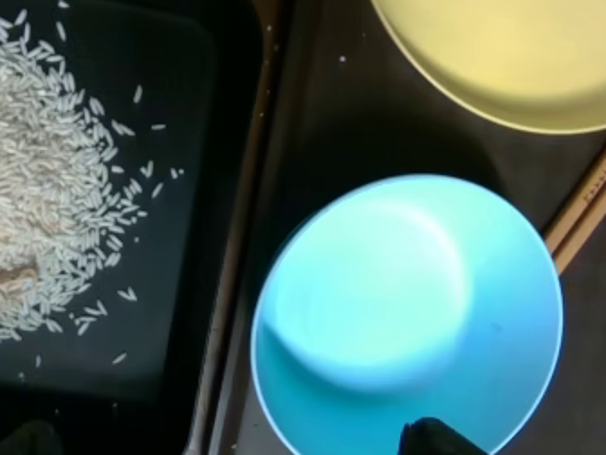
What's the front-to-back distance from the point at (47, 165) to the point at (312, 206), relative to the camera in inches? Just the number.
1.3
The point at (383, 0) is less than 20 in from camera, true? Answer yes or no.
yes
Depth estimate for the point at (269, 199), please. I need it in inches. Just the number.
9.6
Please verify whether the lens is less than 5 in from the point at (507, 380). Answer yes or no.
no
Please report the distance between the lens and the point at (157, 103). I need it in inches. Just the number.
8.9
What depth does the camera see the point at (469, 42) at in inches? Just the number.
10.1
